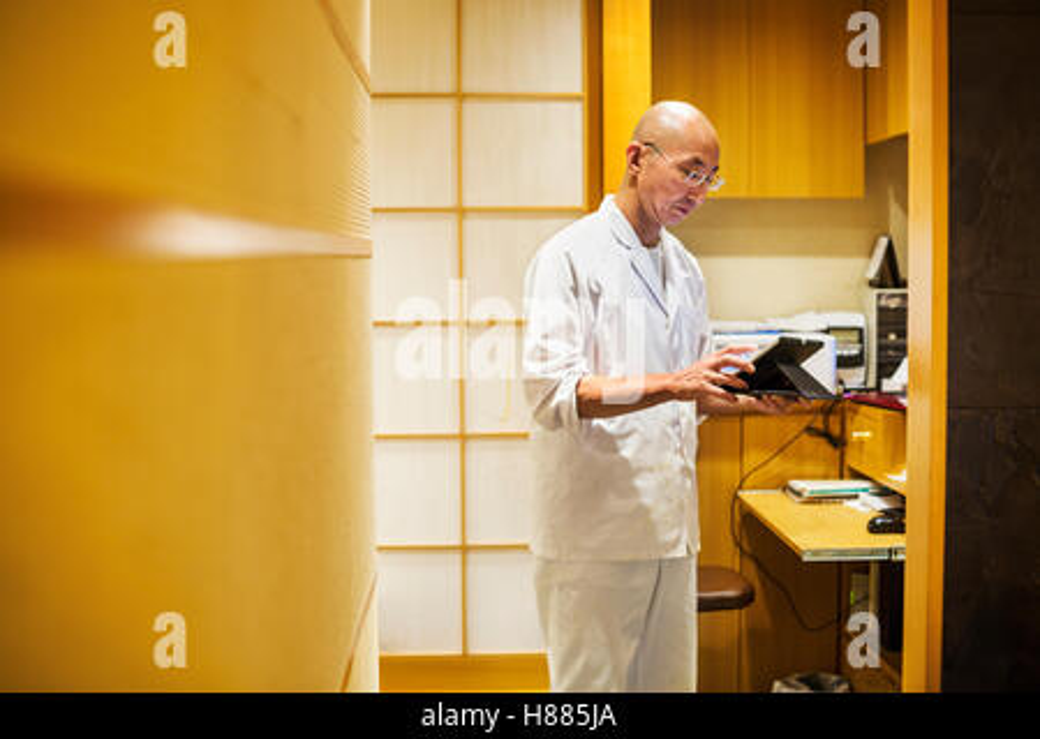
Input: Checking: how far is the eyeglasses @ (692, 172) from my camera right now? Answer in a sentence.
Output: Relative to the camera, the eyeglasses @ (692, 172) sits at a depth of 7.0 ft.
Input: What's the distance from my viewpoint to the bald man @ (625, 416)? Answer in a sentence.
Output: The estimated depth of the bald man @ (625, 416) from the camera is 7.0 ft.
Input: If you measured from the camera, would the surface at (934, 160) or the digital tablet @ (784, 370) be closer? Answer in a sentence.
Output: For the surface at (934, 160) versus the digital tablet @ (784, 370), closer to the camera is the surface at (934, 160).
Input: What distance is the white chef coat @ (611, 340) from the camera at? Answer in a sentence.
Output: The white chef coat @ (611, 340) sits 7.1 ft from the camera.
